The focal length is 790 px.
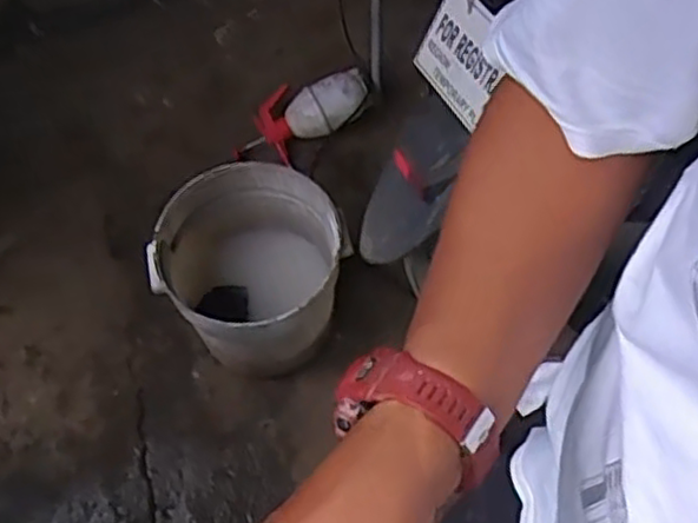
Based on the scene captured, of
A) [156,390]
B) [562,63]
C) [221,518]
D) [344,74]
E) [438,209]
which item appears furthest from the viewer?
[344,74]

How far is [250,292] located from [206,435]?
0.907 feet

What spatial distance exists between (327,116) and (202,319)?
2.047ft

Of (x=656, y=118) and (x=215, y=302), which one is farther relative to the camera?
(x=215, y=302)

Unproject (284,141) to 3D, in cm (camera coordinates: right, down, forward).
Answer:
(-13.8, -25.7, 170.4)

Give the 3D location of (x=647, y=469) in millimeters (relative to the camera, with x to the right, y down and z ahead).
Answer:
(130, 91, 355)

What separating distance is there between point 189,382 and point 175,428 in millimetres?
89

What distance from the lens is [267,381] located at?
58.71 inches

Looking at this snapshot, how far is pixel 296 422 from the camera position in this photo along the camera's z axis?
1.406 meters

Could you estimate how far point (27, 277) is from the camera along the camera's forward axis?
164.1 centimetres

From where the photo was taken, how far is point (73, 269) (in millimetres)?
1636

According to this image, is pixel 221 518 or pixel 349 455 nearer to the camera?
pixel 349 455

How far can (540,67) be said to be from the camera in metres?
0.373

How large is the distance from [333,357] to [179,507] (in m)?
0.379

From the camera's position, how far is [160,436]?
1452 mm

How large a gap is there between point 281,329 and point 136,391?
378 millimetres

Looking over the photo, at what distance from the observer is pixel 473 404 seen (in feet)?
1.153

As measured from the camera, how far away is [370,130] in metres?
1.773

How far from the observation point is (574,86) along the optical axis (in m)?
0.373

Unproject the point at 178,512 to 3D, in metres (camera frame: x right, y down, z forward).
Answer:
(-0.302, 0.446, 1.394)

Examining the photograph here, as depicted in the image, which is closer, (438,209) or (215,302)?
(438,209)

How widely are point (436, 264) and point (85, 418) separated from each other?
1.233m

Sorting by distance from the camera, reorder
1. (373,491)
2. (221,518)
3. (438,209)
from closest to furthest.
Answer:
(373,491), (438,209), (221,518)
